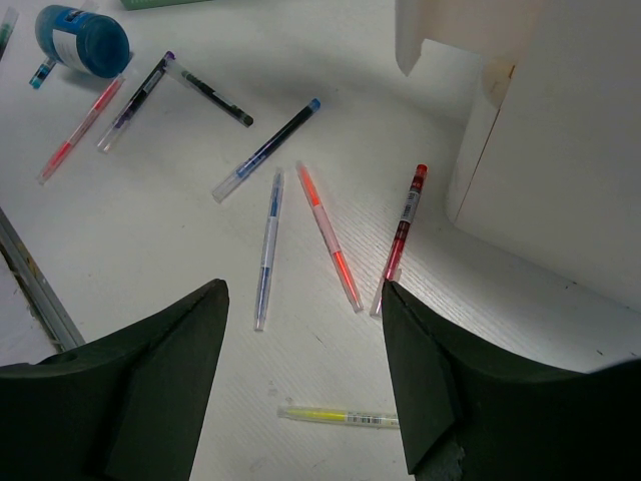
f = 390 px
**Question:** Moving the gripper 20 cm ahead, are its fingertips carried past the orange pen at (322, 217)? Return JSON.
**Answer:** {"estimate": true}

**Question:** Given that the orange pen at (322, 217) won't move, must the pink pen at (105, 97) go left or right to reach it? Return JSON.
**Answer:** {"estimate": "right"}

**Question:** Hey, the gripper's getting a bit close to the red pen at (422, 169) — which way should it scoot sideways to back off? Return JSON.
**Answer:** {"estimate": "left"}

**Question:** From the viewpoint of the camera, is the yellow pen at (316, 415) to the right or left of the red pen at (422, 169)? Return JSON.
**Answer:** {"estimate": "left"}

